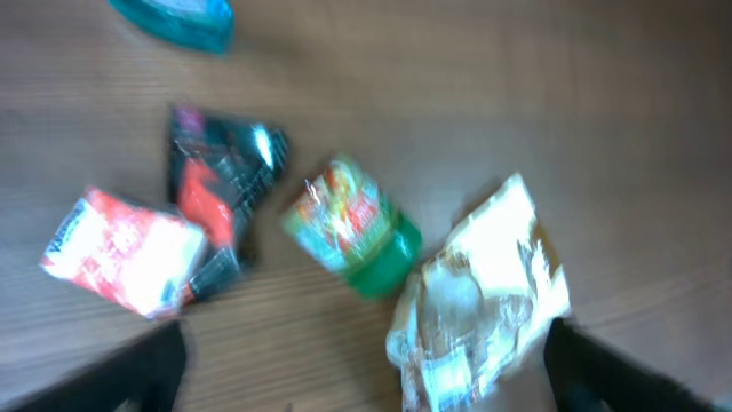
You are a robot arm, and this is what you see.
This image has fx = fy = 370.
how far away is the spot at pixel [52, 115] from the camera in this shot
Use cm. 23.2 cm
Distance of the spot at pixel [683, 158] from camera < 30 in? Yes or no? yes
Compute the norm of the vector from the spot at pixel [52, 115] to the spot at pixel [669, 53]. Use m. 0.747 m
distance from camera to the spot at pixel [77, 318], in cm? 22.6 cm
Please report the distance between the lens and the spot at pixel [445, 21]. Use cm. 37.5 cm
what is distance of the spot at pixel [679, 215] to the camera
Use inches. 20.2 in
